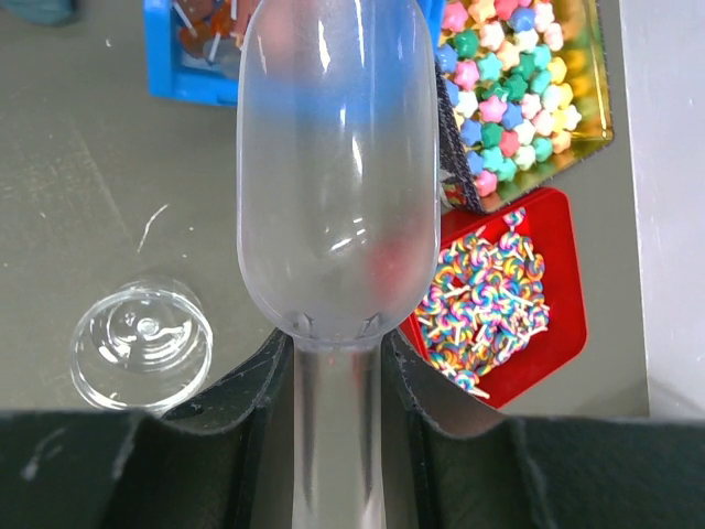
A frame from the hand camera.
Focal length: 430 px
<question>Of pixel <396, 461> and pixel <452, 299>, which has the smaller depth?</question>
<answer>Pixel <396, 461> is in front.</answer>
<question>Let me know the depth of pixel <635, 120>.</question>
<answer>The depth is 18.9 inches.</answer>
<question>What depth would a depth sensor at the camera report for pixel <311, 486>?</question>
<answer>Close to 4.8 inches.</answer>
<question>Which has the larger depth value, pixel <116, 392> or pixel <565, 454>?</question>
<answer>Pixel <116, 392> is the more distant one.</answer>
